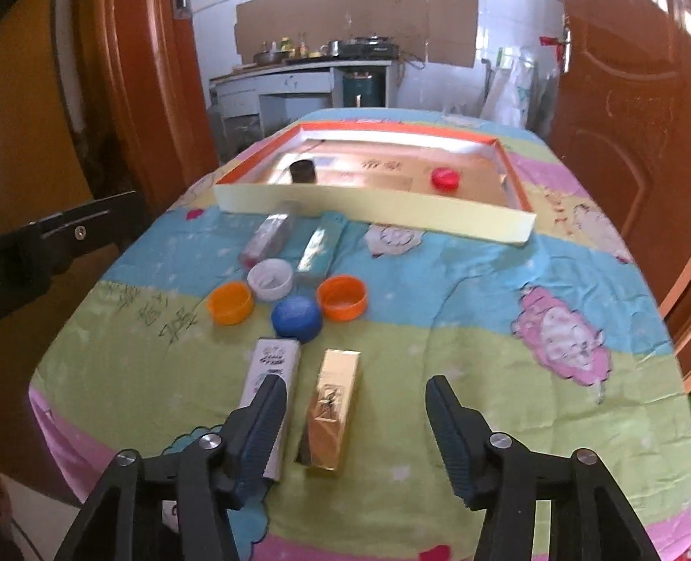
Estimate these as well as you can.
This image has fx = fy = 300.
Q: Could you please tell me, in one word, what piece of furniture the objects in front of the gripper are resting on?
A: Table
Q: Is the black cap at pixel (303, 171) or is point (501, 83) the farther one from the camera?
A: Point (501, 83)
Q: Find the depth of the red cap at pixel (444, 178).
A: 287mm
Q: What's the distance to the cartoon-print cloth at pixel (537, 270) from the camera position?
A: 203mm
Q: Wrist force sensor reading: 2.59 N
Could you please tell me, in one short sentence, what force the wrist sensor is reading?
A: The wrist force sensor is reading 2.59 N.
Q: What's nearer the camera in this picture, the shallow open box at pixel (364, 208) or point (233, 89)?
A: The shallow open box at pixel (364, 208)
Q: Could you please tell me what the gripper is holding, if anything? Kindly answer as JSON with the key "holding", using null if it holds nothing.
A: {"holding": null}
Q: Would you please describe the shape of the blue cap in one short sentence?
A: The blue cap is round.
